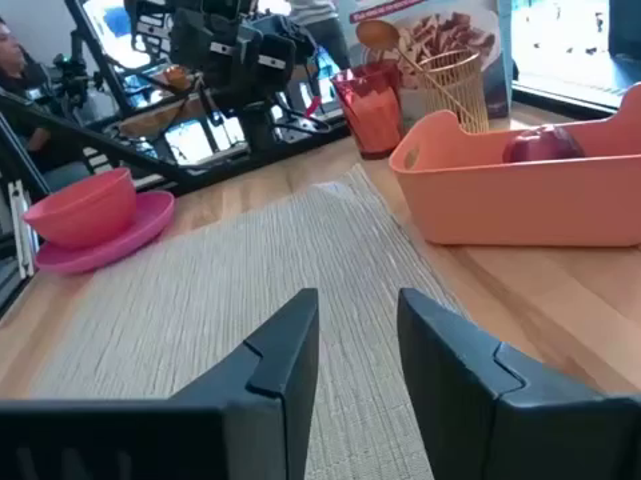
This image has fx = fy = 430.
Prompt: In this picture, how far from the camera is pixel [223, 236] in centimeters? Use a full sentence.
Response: From where the picture was taken, pixel [223, 236] is about 52.3 centimeters away.

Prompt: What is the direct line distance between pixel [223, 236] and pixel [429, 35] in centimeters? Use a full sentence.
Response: distance from pixel [223, 236] to pixel [429, 35] is roughly 36.7 centimeters

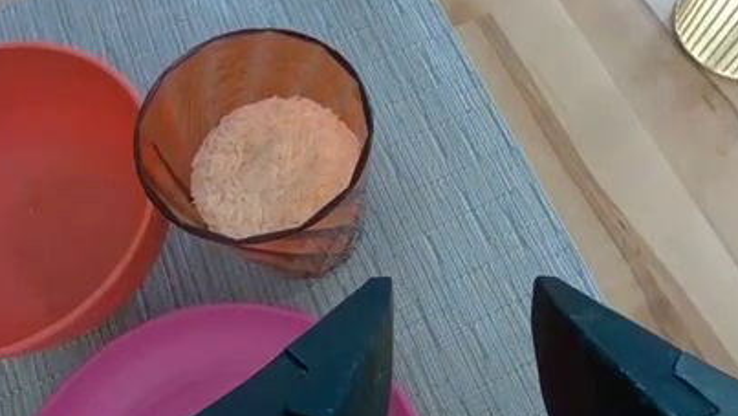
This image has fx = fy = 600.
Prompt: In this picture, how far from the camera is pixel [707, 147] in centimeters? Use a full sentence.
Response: From where the picture was taken, pixel [707, 147] is about 32.9 centimeters away.

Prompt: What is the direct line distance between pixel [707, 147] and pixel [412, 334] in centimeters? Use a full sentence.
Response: distance from pixel [707, 147] to pixel [412, 334] is roughly 20.4 centimeters

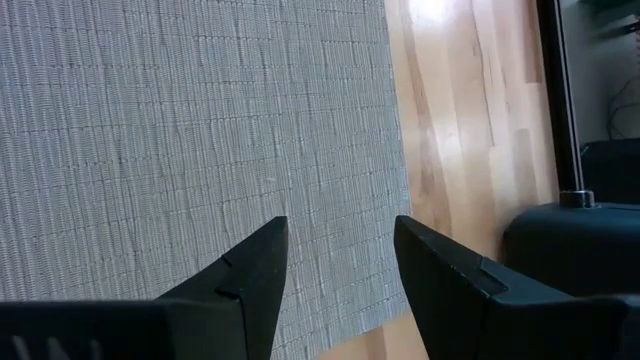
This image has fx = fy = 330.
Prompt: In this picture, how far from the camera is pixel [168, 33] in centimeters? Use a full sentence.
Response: From where the picture was taken, pixel [168, 33] is about 20.2 centimeters away.

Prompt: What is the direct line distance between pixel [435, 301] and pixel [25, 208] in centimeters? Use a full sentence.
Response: distance from pixel [435, 301] to pixel [25, 208] is roughly 20.2 centimeters

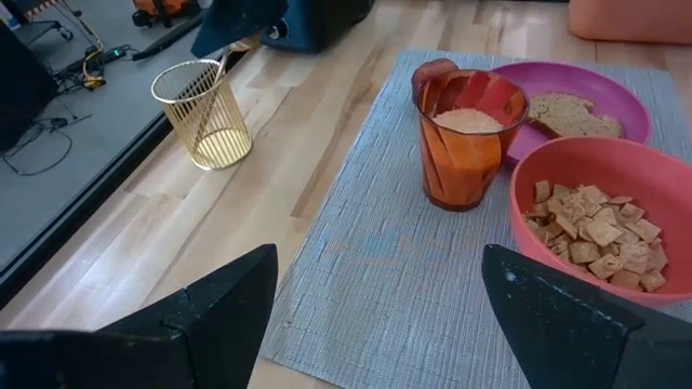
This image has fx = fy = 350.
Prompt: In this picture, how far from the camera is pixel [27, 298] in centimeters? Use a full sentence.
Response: From where the picture was taken, pixel [27, 298] is about 34.4 centimeters away.

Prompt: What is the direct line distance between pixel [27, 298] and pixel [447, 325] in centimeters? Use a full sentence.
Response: distance from pixel [27, 298] to pixel [447, 325] is roughly 40.3 centimeters

